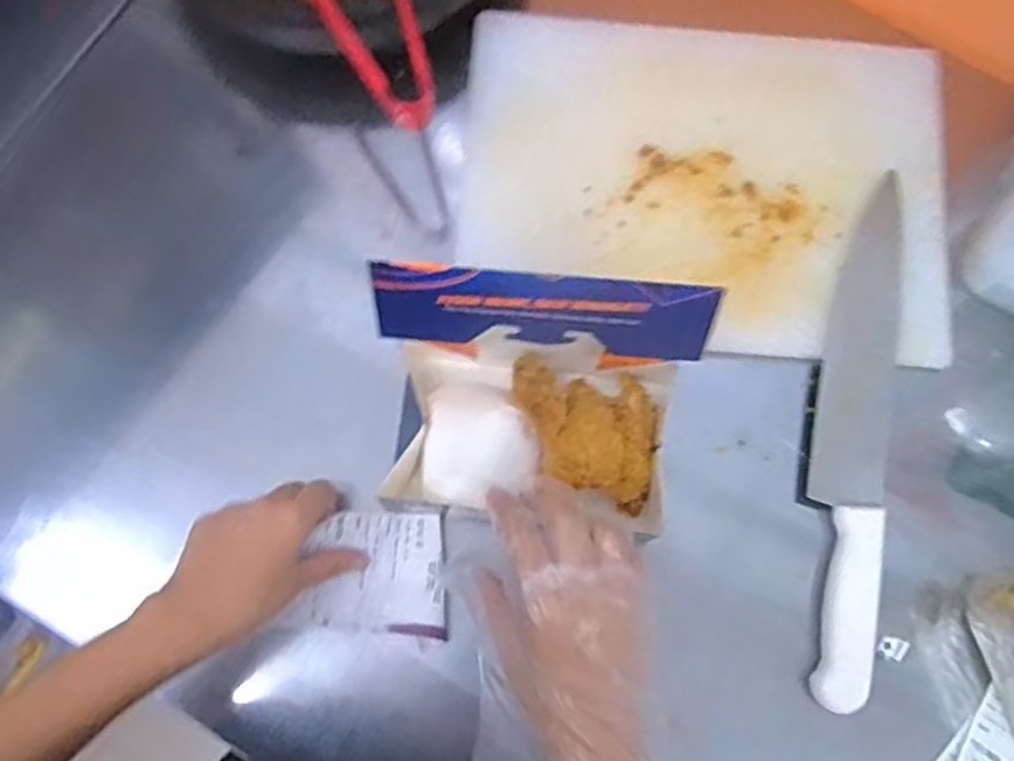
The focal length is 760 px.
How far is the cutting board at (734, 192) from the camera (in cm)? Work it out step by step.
Edge pixels: (462, 170), (944, 210)
Physical size ≈ 34.8 cm
Size in pixels = √((944 − 462)² + (210 − 170)²) = 484 px
Depth = focal length × physical size ÷ size in pixels = 760 × 34.8 ÷ 484 = 54.6 cm
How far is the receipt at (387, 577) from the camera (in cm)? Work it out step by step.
Edge pixels: (311, 600), (448, 600)
Physical size ≈ 8.8 cm
Size in pixels = 448 − 311 = 137 px
Depth = focal length × physical size ÷ size in pixels = 760 × 8.8 ÷ 137 = 48.8 cm
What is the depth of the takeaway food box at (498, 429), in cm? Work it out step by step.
Edge pixels: (373, 304), (720, 304)
Physical size ≈ 19.7 cm
Size in pixels = 720 − 373 = 347 px
Depth = focal length × physical size ÷ size in pixels = 760 × 19.7 ÷ 347 = 43.1 cm
